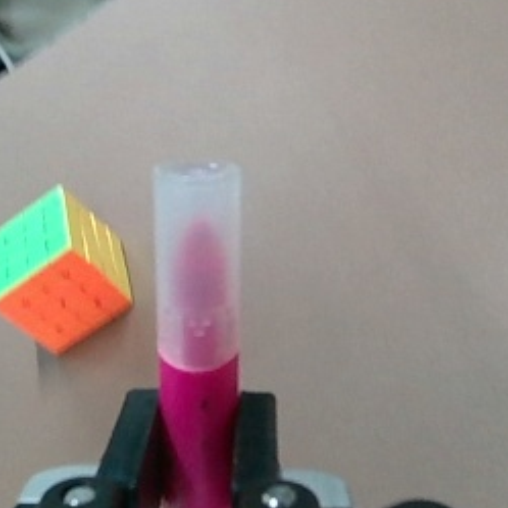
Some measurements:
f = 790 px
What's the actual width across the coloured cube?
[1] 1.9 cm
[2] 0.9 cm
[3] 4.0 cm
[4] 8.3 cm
4
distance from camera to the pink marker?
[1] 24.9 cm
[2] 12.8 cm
2
